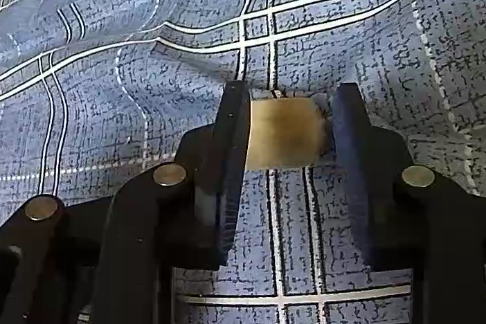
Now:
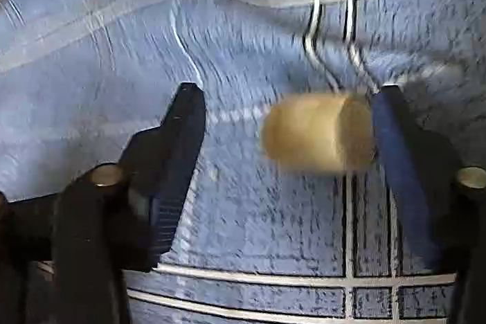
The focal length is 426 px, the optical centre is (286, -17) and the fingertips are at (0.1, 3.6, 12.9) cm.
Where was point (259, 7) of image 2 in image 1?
[192, 55]
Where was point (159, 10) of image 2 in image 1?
[104, 60]
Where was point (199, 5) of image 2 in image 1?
[138, 55]
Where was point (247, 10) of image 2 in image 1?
[181, 58]
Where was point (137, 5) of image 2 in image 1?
[83, 54]
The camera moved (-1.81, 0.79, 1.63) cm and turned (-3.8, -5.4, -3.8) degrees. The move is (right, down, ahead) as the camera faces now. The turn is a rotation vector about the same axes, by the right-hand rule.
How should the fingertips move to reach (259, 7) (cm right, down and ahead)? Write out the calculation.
In image 1: (192, 55)
Lens distortion: too large to triangulate
Depth by eye ≈ 19.8 cm
Right of the camera = (x - centre x) × depth / focal length = (259 - 286) × 19.8 / 426 = -1.3 cm
Down from the camera = (y - centre y) × depth / focal length = (7 - (-17)) × 19.8 / 426 = 1.1 cm
Offset = (right, down, depth) - fingertips = (-1.3, 1.1, 19.8) - (0.1, 3.6, 12.9) = (-1.4, -2.5, 6.9) cm
Between the fingers? no
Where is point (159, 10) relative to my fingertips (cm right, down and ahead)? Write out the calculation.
In image 1: (104, 60)
Lens distortion: too large to triangulate
Depth by eye ≈ 21.0 cm
Right of the camera ≈ -6.5 cm
Down from the camera ≈ 1.4 cm
Offset = (right, down, depth) - fingertips = (-6.5, 1.4, 21.0) - (0.1, 3.6, 12.9) = (-6.6, -2.2, 8.1) cm
Between the fingers? no
